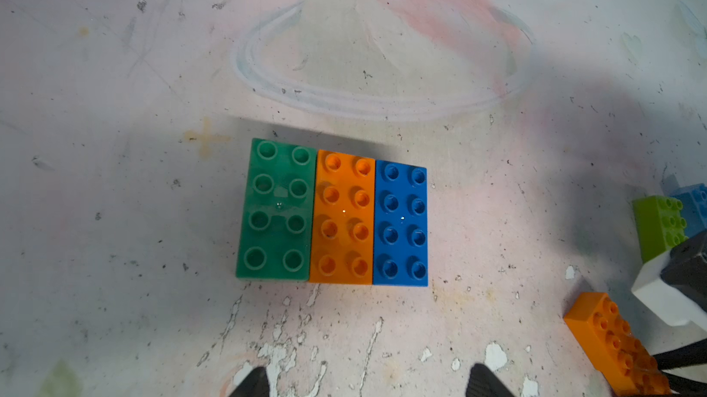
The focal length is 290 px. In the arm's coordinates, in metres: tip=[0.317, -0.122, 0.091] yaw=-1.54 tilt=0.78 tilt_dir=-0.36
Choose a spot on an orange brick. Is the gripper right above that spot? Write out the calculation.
Orange brick: pixel (345, 176)
Spot straight below the gripper: (320, 329)
Offset right in the image: about 0.003 m
Offset up in the image: about 0.076 m
Image right, in the arm's axes = (cos(yaw), sin(yaw)) = (cos(-1.54), sin(-1.54)) = (0.031, -1.000)
Image up, in the arm's axes = (-sin(yaw), cos(yaw)) = (1.000, 0.031)
Move = offset right * image right + offset up * image up = 0.003 * (0.031, -1.000) + 0.076 * (1.000, 0.031) = (0.076, -0.001) m
Goal = tip + move = (0.317, -0.122) + (0.076, -0.001) = (0.393, -0.123) m
Distance to move = sqrt(0.076^2 + (-0.001)^2) = 0.076 m
Lined up (within 0.02 m)? 0.076 >= 0.02, so no
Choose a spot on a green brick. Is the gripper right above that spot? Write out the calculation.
Green brick: pixel (276, 234)
Spot straight below the gripper: (320, 329)
Offset right in the image: about -0.030 m
Offset up in the image: about 0.046 m
Image right, in the arm's axes = (cos(yaw), sin(yaw)) = (cos(-1.54), sin(-1.54)) = (0.031, -1.000)
Image up, in the arm's axes = (-sin(yaw), cos(yaw)) = (1.000, 0.031)
Move = offset right * image right + offset up * image up = -0.030 * (0.031, -1.000) + 0.046 * (1.000, 0.031) = (0.045, 0.031) m
Goal = tip + move = (0.317, -0.122) + (0.045, 0.031) = (0.362, -0.091) m
Distance to move = sqrt(0.045^2 + 0.031^2) = 0.055 m
Lined up (within 0.02 m)? 0.055 >= 0.02, so no
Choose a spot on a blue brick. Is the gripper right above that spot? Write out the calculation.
Blue brick: pixel (399, 264)
Spot straight below the gripper: (320, 329)
Offset right in the image: about 0.033 m
Offset up in the image: about 0.033 m
Image right, in the arm's axes = (cos(yaw), sin(yaw)) = (cos(-1.54), sin(-1.54)) = (0.031, -1.000)
Image up, in the arm's axes = (-sin(yaw), cos(yaw)) = (1.000, 0.031)
Move = offset right * image right + offset up * image up = 0.033 * (0.031, -1.000) + 0.033 * (1.000, 0.031) = (0.034, -0.032) m
Goal = tip + move = (0.317, -0.122) + (0.034, -0.032) = (0.351, -0.154) m
Distance to move = sqrt(0.034^2 + (-0.032)^2) = 0.047 m
Lined up (within 0.02 m)? 0.047 >= 0.02, so no
